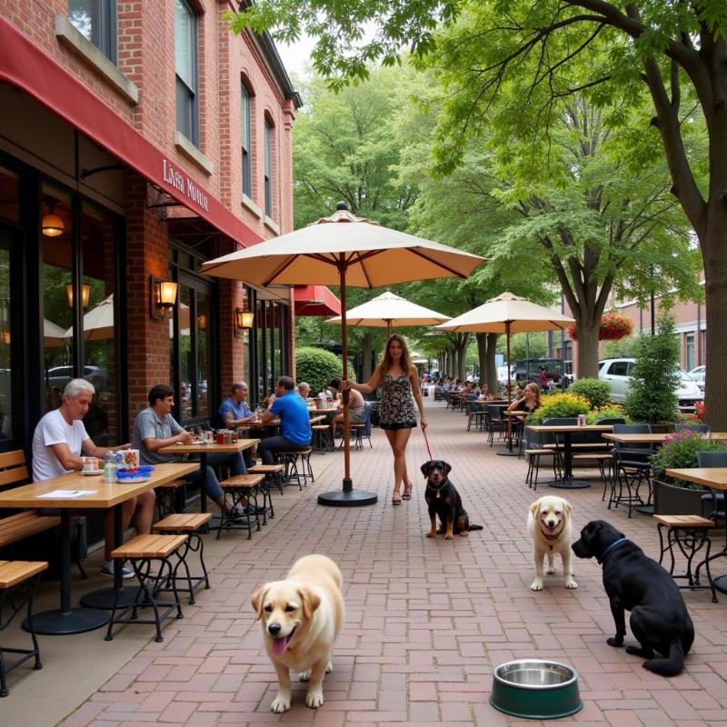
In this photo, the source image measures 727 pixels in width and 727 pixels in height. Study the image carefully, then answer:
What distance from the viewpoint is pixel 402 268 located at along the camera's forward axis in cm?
1042

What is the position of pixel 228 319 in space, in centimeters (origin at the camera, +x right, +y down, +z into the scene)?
(-224, -73, 1245)

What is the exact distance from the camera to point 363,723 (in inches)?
142

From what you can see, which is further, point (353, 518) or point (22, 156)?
point (353, 518)

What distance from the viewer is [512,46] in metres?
10.8

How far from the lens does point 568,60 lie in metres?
11.5

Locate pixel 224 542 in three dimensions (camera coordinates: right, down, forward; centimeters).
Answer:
(-142, 183, 762)

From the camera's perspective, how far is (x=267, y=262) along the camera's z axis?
939 cm

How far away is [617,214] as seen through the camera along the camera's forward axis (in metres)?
17.5

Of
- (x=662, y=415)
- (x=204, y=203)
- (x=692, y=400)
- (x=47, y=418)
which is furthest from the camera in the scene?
(x=692, y=400)

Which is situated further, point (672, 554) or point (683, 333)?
point (683, 333)

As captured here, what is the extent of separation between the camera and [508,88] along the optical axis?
40.1ft

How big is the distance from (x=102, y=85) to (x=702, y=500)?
7.10 metres

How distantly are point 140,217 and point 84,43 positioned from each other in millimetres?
1947

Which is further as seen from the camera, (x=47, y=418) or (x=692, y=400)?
(x=692, y=400)

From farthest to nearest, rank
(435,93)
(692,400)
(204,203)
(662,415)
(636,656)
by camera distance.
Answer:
(692,400), (435,93), (662,415), (204,203), (636,656)

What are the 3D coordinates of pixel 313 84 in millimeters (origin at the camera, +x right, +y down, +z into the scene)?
(-2200, -12147, 32656)

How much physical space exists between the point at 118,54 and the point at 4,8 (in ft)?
9.04

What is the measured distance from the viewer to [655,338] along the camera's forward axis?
39.2 ft

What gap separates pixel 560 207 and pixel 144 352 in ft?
38.5

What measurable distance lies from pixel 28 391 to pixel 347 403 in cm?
416

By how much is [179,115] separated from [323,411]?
24.0 feet

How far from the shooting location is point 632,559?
14.8 ft
